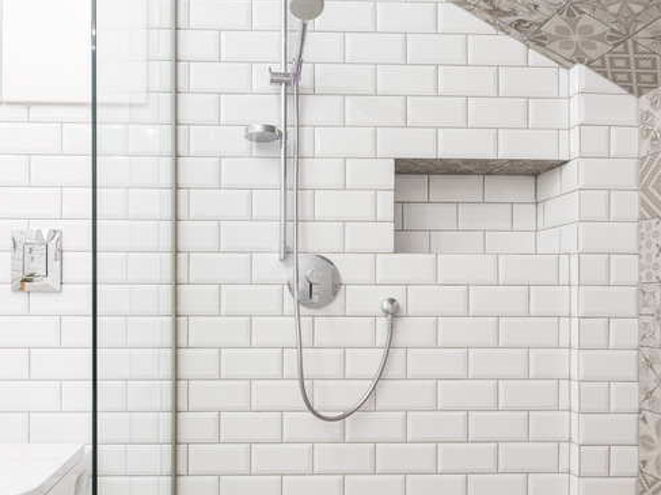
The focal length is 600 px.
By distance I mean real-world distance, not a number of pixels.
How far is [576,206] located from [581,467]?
727 millimetres

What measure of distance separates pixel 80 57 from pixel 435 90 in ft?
3.54

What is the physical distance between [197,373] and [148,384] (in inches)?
20.4

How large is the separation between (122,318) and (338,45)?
3.74 feet

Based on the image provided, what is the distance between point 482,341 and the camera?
5.88ft

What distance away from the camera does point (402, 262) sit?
69.2 inches

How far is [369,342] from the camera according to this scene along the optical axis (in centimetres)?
174

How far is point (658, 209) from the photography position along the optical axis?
1727 mm

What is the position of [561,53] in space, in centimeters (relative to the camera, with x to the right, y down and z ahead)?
(65, -55, 180)

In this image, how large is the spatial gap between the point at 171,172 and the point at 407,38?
79 centimetres

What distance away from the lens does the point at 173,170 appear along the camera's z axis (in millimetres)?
1589

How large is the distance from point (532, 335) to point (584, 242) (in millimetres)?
299

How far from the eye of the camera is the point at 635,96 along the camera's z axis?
1.83m

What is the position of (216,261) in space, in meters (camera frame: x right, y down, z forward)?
(-0.33, 0.04, 1.70)

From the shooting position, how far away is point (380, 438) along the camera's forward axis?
1.74 metres

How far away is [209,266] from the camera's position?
169 cm

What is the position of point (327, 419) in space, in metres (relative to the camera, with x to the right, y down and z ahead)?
(-0.01, 0.47, 1.67)

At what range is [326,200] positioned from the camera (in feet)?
5.70
